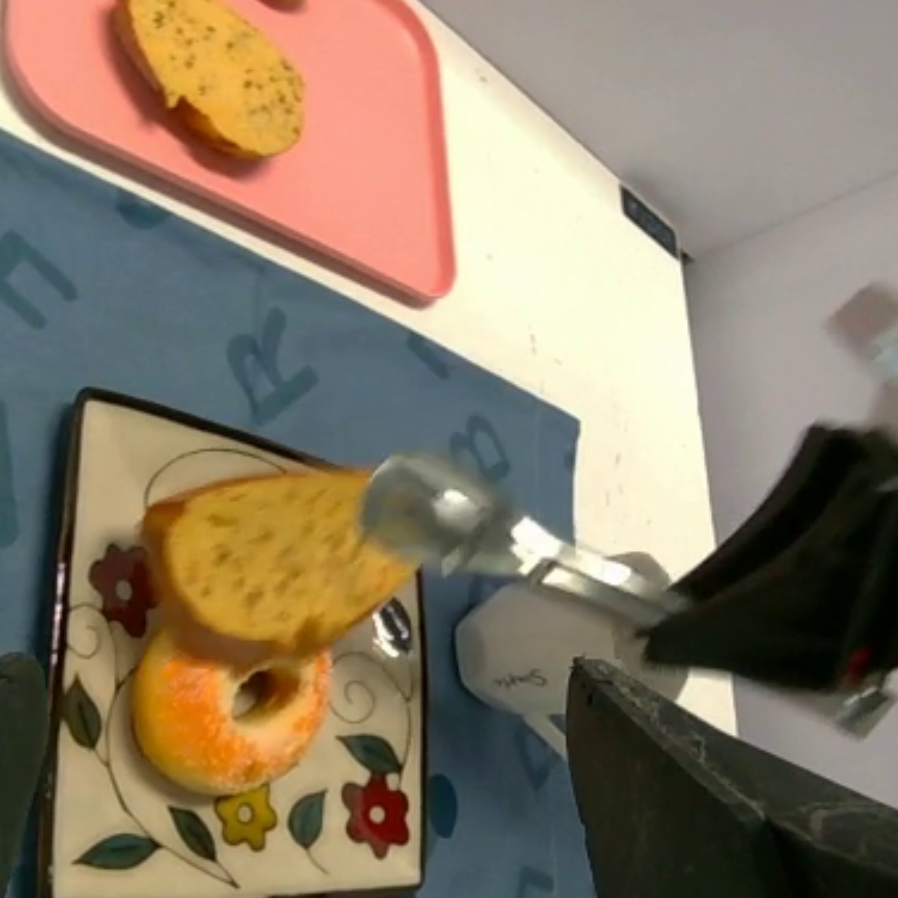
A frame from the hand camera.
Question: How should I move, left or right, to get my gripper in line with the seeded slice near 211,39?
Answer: left

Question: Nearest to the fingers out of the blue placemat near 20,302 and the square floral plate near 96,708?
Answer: square floral plate

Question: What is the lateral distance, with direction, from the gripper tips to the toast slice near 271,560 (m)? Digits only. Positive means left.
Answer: 0.021

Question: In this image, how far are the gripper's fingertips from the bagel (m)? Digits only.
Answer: 0.233

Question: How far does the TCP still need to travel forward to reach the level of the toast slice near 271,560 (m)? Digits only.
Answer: 0.160

